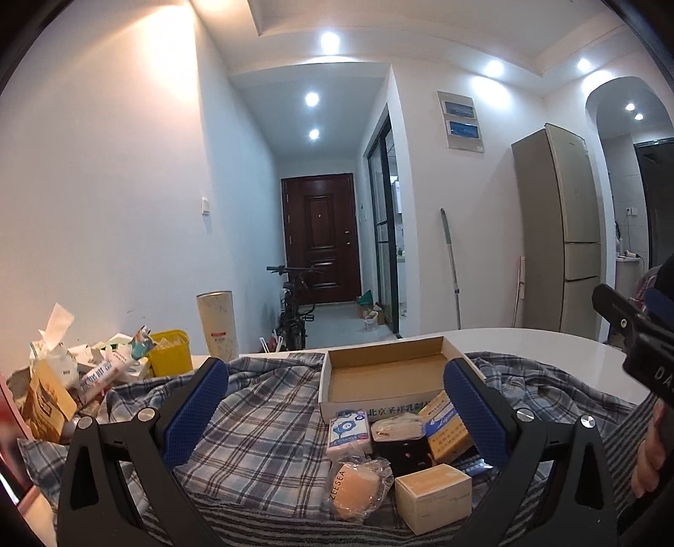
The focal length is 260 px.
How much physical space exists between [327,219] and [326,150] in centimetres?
114.8

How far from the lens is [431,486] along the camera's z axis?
0.477ft

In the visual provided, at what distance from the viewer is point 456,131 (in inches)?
58.79

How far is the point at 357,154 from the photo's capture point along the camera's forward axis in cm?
366.6

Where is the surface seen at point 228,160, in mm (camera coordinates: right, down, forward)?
(-788, -901, 1616)

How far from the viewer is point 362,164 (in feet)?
11.04

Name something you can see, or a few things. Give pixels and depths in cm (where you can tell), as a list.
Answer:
- yellow tub (170, 357): 41.9 cm
- tissue bag (46, 378)
- plaid cloth (260, 428): 31.3 cm
- white round table (548, 349): 42.5 cm
- yellow-blue box (444, 426): 22.3 cm
- tall paper cylinder (217, 324): 49.6 cm

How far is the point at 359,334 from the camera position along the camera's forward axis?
2851mm

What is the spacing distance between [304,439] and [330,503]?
0.349ft

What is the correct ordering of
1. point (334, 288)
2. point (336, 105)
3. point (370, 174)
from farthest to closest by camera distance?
point (334, 288) → point (370, 174) → point (336, 105)

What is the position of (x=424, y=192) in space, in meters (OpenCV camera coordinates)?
(0.575, -0.597, 1.554)

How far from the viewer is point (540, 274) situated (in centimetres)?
145.4

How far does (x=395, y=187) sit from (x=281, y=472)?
2.67 metres

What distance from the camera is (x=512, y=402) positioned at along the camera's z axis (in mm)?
279

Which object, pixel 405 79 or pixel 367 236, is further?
pixel 367 236

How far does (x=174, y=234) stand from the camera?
96.0 centimetres

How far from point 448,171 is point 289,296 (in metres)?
1.84

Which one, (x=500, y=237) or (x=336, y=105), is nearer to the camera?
(x=500, y=237)
